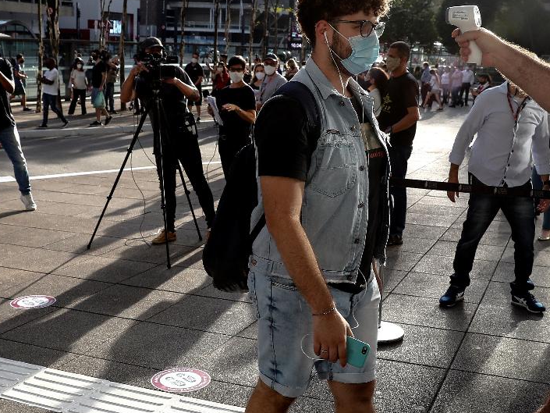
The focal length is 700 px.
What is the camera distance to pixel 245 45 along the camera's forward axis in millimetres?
48287

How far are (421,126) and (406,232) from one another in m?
13.8

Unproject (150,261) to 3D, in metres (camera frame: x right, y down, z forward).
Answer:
(-1.13, 0.51, 6.51)

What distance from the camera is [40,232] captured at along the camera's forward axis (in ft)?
24.6

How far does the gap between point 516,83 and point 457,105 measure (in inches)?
1191

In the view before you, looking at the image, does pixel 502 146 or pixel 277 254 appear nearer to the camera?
pixel 277 254

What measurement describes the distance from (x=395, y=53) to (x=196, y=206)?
3359 mm

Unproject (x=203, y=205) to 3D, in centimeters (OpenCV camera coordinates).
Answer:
(-74, -1, 739)

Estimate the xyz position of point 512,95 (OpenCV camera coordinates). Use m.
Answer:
(1.82, -0.85, 5.28)

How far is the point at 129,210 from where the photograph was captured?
8666 mm

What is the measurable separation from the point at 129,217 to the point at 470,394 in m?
5.33

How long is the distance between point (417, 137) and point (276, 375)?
52.6 ft

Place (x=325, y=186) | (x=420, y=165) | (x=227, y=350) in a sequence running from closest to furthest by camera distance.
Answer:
1. (x=325, y=186)
2. (x=227, y=350)
3. (x=420, y=165)

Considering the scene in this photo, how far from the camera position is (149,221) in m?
8.15

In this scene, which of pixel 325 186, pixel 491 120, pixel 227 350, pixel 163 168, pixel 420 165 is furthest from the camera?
pixel 420 165

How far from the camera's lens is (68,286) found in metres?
5.76

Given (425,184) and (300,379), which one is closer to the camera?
(300,379)

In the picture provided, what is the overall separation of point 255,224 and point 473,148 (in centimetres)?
349

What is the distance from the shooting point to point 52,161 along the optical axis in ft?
40.6

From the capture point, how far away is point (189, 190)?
1021 cm

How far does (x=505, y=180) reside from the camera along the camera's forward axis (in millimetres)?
5280

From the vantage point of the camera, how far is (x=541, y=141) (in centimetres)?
567
